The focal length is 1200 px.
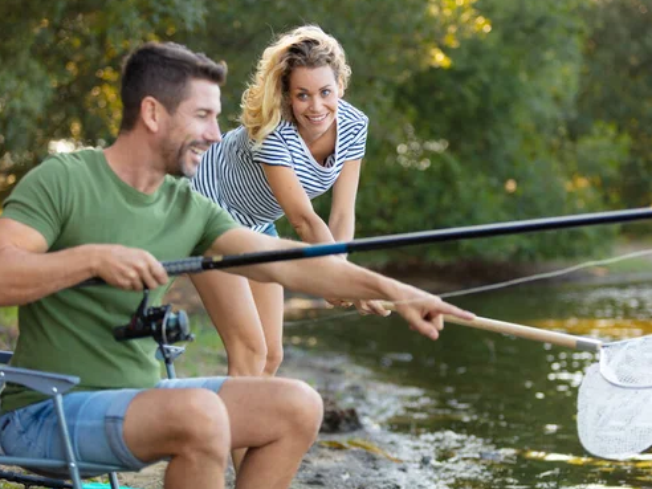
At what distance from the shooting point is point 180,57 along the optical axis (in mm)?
3165

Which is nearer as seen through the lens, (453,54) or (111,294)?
(111,294)

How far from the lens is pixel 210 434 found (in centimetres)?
293

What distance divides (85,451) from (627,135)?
31.2 m

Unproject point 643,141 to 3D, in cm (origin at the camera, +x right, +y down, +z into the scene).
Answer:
(947, -308, 3566)

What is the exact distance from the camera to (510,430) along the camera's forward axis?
7.73 m

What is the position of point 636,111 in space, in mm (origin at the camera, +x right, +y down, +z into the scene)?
(9060, -3864, 34860)

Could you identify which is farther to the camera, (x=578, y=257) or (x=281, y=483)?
(x=578, y=257)

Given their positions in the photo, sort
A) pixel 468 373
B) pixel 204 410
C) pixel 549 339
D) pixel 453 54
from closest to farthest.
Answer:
pixel 204 410 < pixel 549 339 < pixel 468 373 < pixel 453 54

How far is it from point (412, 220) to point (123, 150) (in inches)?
802

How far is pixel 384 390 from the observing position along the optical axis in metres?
9.87

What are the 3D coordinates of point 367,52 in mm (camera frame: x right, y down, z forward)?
(619, -2849, 17805)

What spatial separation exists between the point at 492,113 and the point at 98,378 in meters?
22.4

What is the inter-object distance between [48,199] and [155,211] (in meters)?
0.31

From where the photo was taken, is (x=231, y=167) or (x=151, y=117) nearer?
(x=151, y=117)

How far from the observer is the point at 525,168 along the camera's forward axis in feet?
82.5

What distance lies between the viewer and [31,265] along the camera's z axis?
9.65 feet

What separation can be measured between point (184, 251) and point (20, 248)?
51 centimetres

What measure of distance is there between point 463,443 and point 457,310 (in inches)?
164

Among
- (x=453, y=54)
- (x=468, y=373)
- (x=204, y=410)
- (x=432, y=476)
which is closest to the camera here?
(x=204, y=410)

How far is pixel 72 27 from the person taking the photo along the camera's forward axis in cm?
1435

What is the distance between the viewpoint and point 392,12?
17.4 m

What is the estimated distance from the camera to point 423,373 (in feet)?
36.1
